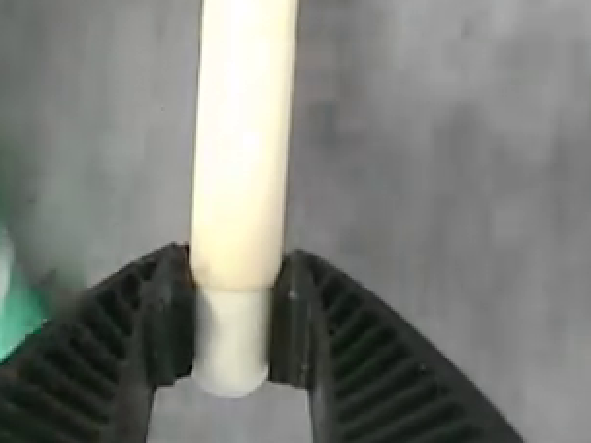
(1) What's the distance from my viewpoint to the surface at (457,140)? A rough figure will do. Tell me briefly.
Solution: The scene depth at the surface at (457,140) is 5 inches.
(2) Not the pixel distance, the real one: how far is the surface at (14,65) from the surface at (488,272)? A rough figure will do. Answer in a sentence.
Solution: A string stretched from the surface at (14,65) to the surface at (488,272) would measure 3 inches.
(3) is the surface at (403,352) nearer to camera compared to the surface at (547,102)
Solution: yes
(4) At what distance from the camera does the surface at (14,65) appear? A rough figure will do. Answer in a sentence.
Solution: In camera coordinates, the surface at (14,65) has a depth of 5 inches.
